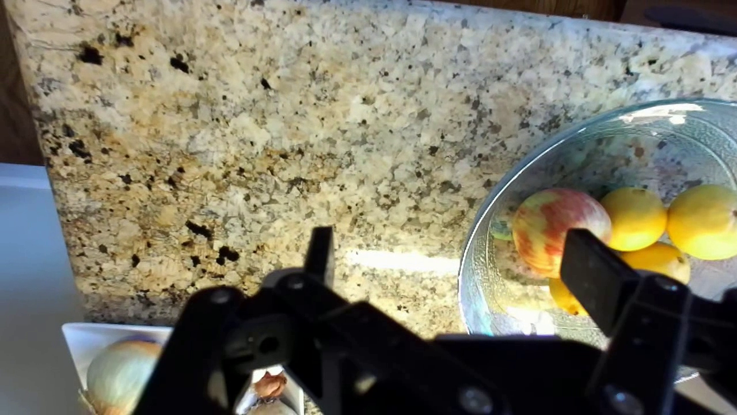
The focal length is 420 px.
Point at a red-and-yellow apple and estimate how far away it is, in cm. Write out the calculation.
Location: (543, 225)
Opposite edges: (519, 255), (594, 200)
Apparent size = sqrt((594 - 519)^2 + (255 - 200)^2) = 93 px
Real size ≈ 7.9 cm
Distance from the camera = focal length * real size / apparent size = 420 * 7.9 / 93 = 35.7 cm
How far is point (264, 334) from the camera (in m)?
0.113
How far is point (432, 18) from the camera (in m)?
0.360
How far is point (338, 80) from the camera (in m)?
0.384
